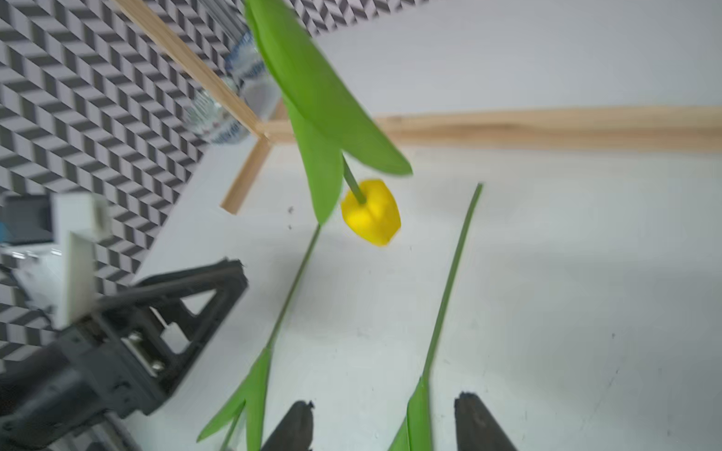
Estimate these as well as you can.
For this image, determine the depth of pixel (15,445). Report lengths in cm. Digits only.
19.4
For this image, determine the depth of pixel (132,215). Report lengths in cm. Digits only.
62.1
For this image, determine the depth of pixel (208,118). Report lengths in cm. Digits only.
57.0
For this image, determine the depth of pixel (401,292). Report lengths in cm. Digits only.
30.2
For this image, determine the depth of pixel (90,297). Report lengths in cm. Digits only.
19.6
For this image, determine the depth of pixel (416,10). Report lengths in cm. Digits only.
51.6
